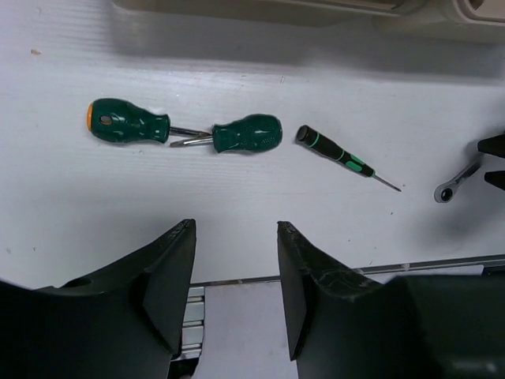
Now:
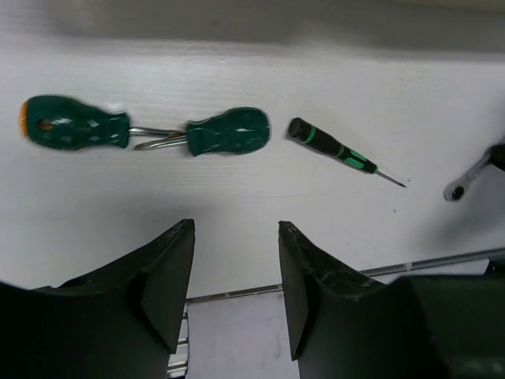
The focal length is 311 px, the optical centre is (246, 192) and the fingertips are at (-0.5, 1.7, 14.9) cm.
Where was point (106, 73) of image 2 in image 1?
[152, 83]
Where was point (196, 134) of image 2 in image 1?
[220, 135]
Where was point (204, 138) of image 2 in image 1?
[228, 138]
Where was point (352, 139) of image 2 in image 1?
[352, 145]
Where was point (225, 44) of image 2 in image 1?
[246, 64]
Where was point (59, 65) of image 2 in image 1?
[117, 77]
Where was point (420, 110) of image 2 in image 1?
[411, 123]
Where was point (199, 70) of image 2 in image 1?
[225, 84]
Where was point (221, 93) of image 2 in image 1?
[242, 103]
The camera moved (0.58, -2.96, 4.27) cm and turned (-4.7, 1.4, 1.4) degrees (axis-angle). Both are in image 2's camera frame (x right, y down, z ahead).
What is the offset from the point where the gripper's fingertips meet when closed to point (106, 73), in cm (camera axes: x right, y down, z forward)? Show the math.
Match in image 1: (152, 83)
Lens distortion: small
Corrected for the turn = (152, 83) rotated by (4.7, -1.4, -1.4) degrees = (137, 55)
Parallax in x = 137 − 106 = 31 px
Pixels from centre = 137 − 246 = -109 px
Depth = (focal length × move right − pixels from centre × move ahead) / parallax = (311 × 0.58 − (-109) × 4.27) / 31 = (180.38 − (-465.43)) / 31 = 645.81 / 31 = 20.8 cm
Right of the camera ≈ -9.5 cm
Down from the camera ≈ -8.1 cm
From the fingertips = (right, down, depth) − fingertips = (-9.5, -8.1, 20.8) − (-0.5, 1.7, 14.9) = (-9.0, -9.8, 5.9) cm
Between the fingers? no
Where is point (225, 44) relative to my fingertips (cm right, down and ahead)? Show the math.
Match in image 1: (246, 64)
Lens distortion: small
Corrected for the turn = (246, 64) rotated by (4.7, -1.4, -1.4) degrees = (235, 33)
Parallax in y = 33 − 44 = -11 px
Pixels from centre = 33 − 192 = -159 px
Depth = (focal length × move down − pixels from centre × move ahead) / parallax = (311 × (-2.96) − (-159) × 4.27) / (-11) = (-920.56 − (-678.93)) / (-11) = -241.63 / (-11) = 22.0 cm
Right of the camera = (x − centre x) × depth / focal length = (225 − 246) × 22.0 / 311 = -1.5 cm
Down from the camera = (y − centre y) × depth / focal length = (44 − 192) × 22.0 / 311 = -10.5 cm
From the fingertips = (right, down, depth) − fingertips = (-1.5, -10.5, 22.0) − (-0.5, 1.7, 14.9) = (-1.0, -12.2, 7.1) cm
Between the fingers? no
